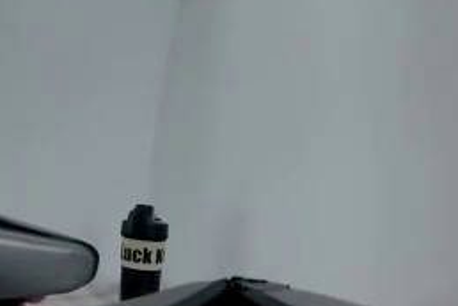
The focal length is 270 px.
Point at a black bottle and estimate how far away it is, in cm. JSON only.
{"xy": [144, 251], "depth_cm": 43.1}
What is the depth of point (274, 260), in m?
0.54
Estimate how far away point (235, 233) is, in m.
0.61
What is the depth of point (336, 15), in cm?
59.4
